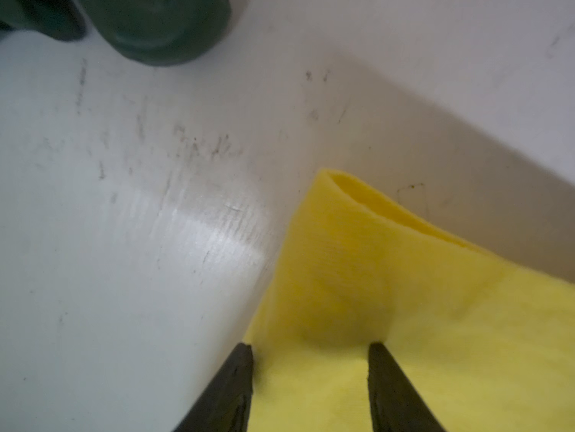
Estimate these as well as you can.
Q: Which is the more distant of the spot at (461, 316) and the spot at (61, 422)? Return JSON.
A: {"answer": "spot at (61, 422)"}
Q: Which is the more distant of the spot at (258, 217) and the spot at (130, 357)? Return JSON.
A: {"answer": "spot at (130, 357)"}
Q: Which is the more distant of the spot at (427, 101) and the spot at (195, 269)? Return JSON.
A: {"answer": "spot at (195, 269)"}
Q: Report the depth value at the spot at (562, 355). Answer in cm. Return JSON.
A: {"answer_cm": 8.8}
